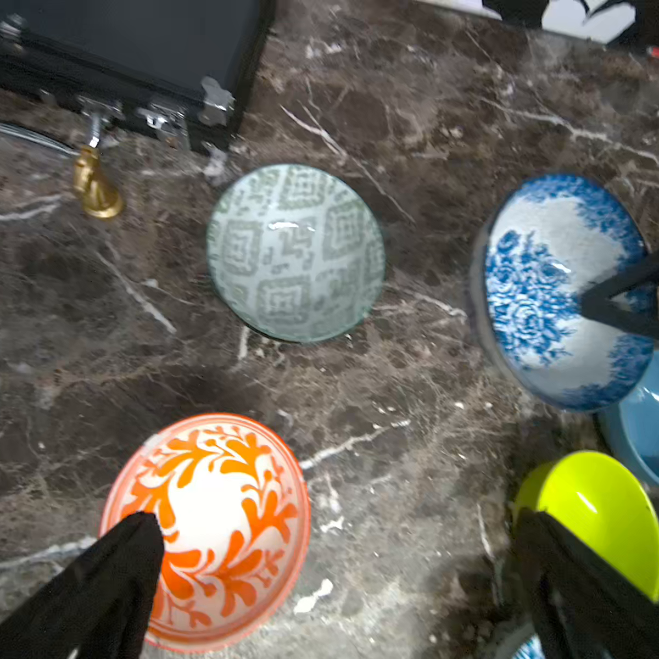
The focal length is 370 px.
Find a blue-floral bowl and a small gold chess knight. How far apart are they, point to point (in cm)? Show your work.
Blue-floral bowl: at (560, 236), depth ≈ 21.9 cm
Small gold chess knight: at (99, 195), depth ≈ 27.4 cm
Difference across the image ≈ 31.1 cm
Depth difference = 27.4 - 21.9 = 5.5 cm
Total distance = √(difference across the image² + depth difference²) = √(31.1² + 5.5²) = 31.6 cm
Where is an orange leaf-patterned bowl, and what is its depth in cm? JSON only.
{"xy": [216, 474], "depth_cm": 25.3}
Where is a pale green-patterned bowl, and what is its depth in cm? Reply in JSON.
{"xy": [297, 259], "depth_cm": 29.3}
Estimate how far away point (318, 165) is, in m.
0.36
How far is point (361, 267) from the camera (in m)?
0.27
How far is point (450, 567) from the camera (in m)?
0.29
